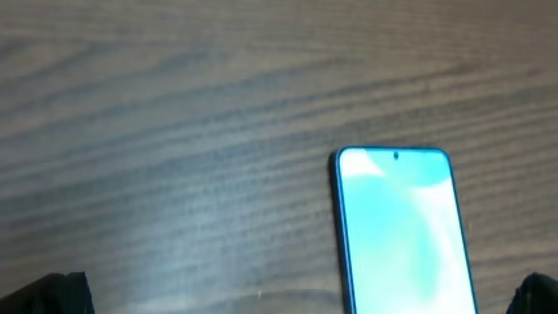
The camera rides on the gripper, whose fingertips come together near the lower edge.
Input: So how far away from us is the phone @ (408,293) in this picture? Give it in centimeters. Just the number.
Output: 21.4
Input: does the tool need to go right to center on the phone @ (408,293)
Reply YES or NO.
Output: YES
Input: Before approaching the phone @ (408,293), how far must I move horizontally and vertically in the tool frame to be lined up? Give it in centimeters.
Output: 6.4 right, 8.8 down
